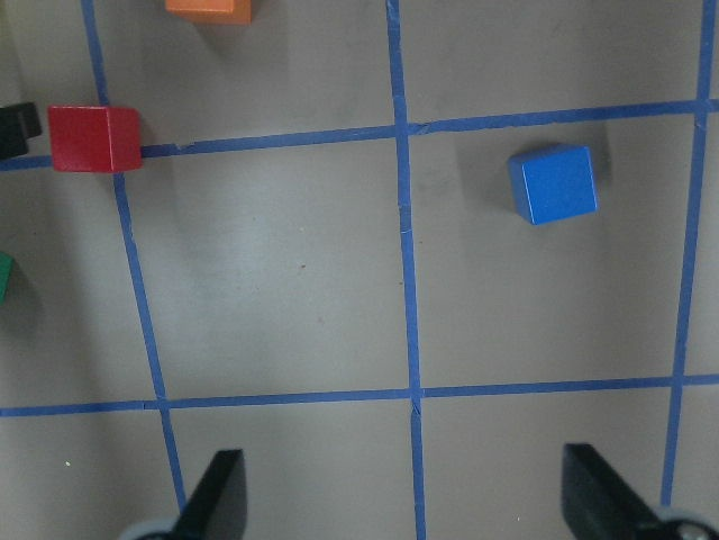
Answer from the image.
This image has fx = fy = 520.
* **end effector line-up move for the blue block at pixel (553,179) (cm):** right 12.6 / up 10.2
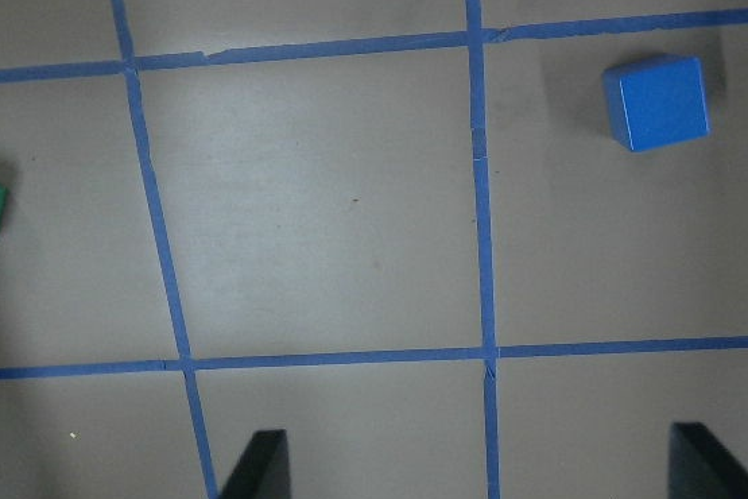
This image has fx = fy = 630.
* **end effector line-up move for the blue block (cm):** right 12.7 / up 10.1
